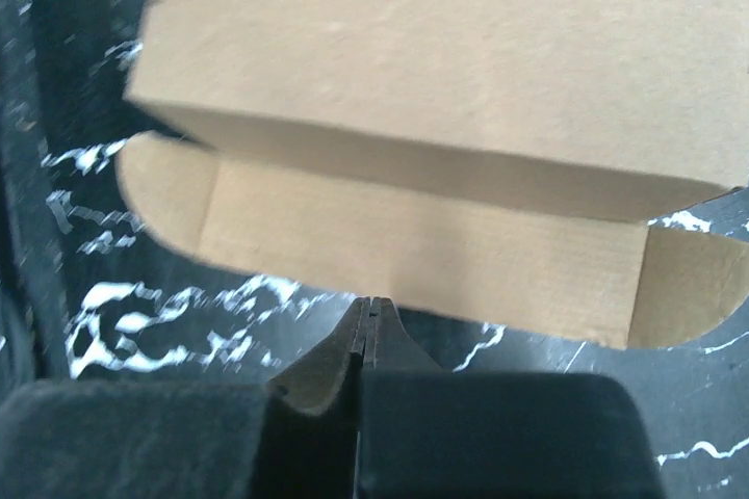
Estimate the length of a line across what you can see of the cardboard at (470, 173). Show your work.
Physical size ~ 22.2 cm
Opposite edges: (119, 173), (747, 173)
Apparent size = 747 - 119 = 628 px
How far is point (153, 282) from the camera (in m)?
0.201
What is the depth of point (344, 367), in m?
0.085
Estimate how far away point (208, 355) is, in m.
0.196
